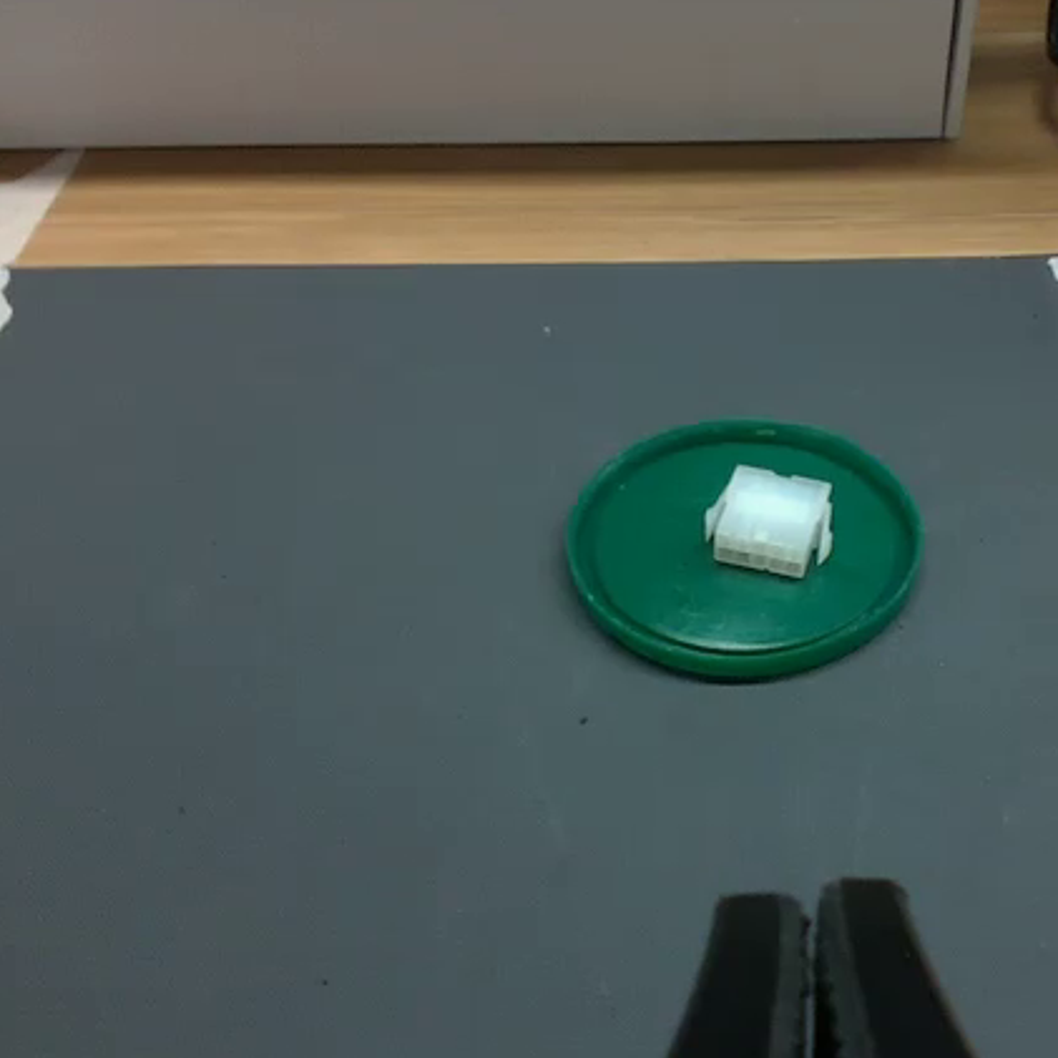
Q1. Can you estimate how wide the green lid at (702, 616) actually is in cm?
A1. 8.7 centimeters

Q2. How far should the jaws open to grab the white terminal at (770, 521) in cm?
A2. 3.1 centimeters

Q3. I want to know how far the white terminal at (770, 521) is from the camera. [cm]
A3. 37.4 centimeters

